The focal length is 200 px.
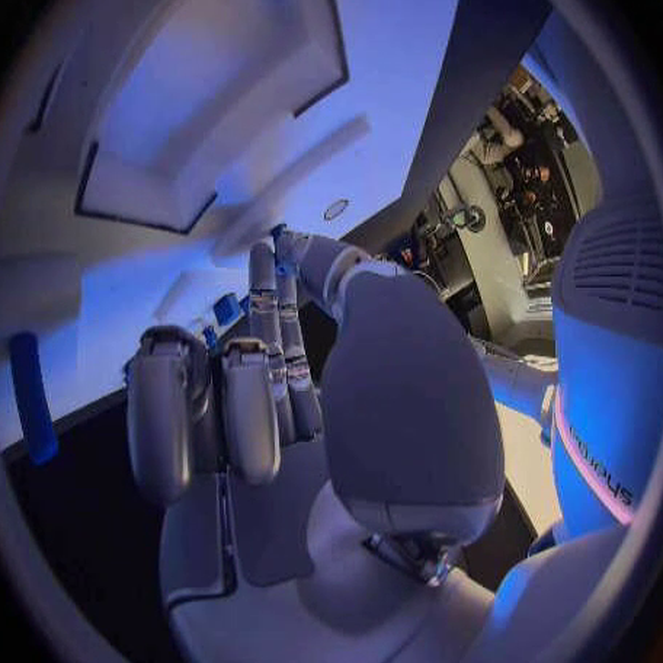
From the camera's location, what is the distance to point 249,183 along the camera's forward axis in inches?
2.98

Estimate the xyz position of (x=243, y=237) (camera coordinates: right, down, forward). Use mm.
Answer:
(-55, -47, 109)

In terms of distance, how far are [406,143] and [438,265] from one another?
54.25 inches

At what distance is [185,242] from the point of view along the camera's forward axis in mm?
79

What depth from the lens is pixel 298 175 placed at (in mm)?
88

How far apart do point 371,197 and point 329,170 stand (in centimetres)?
9.2

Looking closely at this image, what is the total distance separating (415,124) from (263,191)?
0.352ft

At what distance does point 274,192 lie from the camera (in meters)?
0.090

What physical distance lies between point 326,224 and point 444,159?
0.171 metres

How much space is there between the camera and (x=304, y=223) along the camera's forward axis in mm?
139

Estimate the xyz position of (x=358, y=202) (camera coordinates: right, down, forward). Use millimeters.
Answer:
(26, -97, 168)

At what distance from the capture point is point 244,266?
144mm

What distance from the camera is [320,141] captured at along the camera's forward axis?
0.077 metres

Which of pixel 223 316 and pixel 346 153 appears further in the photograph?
pixel 223 316

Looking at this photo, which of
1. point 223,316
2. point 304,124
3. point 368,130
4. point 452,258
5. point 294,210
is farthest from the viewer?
point 452,258

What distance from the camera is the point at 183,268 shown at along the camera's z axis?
94 mm

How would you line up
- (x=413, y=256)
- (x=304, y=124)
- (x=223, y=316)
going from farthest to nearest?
(x=413, y=256), (x=223, y=316), (x=304, y=124)

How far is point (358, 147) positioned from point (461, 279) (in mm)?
1592

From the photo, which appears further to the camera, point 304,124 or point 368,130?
point 368,130

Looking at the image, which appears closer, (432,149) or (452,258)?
(432,149)

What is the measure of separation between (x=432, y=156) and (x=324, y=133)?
15.5 cm

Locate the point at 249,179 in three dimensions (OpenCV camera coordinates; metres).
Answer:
(-0.037, -0.055, 0.073)

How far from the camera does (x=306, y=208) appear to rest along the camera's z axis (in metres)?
0.121
